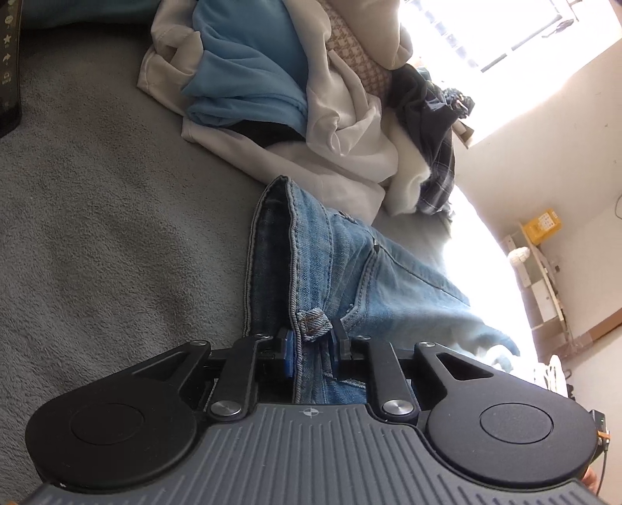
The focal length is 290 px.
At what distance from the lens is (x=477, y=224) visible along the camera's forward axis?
0.92 meters

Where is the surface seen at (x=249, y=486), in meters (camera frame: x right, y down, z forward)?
(-0.011, 0.040, 0.038)

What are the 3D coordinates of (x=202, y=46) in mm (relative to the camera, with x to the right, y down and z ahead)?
(-90, -172, 182)

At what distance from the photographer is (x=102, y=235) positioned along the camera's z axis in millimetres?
118

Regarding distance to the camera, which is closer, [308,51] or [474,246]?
[308,51]

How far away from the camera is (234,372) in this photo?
0.249ft

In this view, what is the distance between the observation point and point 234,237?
17.9 cm

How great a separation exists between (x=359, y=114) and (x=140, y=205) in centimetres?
22.6

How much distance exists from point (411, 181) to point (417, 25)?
217.3 centimetres

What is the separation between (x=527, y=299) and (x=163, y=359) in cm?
198.5

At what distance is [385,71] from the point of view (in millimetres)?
329

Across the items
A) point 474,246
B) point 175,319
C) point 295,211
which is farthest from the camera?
point 474,246

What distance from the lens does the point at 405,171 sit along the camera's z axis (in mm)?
316

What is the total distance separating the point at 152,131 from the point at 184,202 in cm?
6.3

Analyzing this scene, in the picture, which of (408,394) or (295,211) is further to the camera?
(295,211)

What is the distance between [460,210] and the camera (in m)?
0.79

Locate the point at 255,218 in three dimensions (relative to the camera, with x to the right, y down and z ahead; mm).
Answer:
(-38, -25, 193)

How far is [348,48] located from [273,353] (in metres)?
0.34

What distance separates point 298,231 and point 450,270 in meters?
0.35

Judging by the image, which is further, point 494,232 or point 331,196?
point 494,232

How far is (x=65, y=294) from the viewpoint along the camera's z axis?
95 millimetres

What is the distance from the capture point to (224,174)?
20.0cm

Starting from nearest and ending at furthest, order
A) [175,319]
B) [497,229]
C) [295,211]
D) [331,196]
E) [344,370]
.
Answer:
[344,370] < [175,319] < [295,211] < [331,196] < [497,229]
